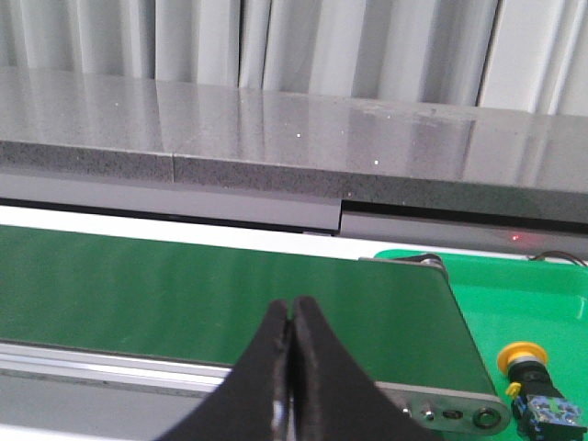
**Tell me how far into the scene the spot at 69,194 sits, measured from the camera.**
Around 58.6 cm.

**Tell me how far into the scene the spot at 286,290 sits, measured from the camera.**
Around 34.8 cm.

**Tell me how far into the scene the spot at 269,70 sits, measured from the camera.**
Around 95.3 cm.

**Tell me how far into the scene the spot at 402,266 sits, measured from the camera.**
Around 38.9 cm.

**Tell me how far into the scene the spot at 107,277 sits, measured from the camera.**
Around 34.8 cm.

